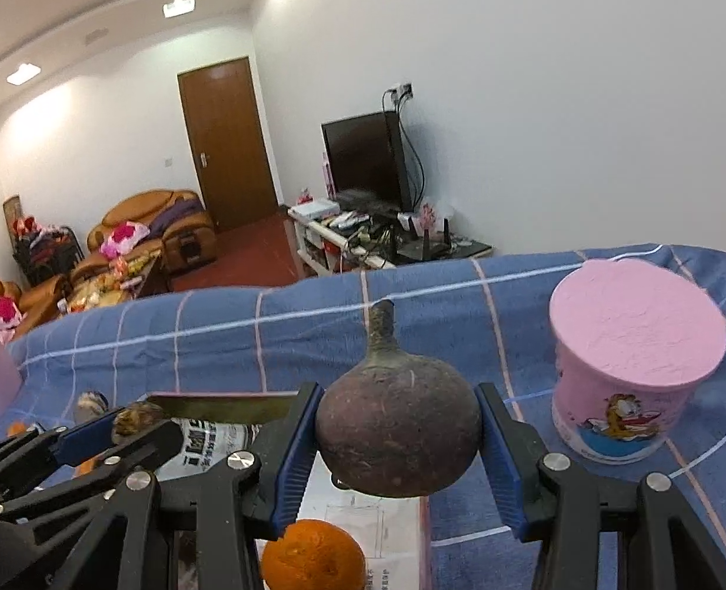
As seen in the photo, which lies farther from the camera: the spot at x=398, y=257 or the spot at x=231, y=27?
The spot at x=231, y=27
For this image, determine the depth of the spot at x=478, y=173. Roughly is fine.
4 ft
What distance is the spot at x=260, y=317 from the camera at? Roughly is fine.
1 ft
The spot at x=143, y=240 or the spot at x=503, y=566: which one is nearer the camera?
The spot at x=503, y=566
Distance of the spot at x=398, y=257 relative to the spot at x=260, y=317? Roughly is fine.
3 ft
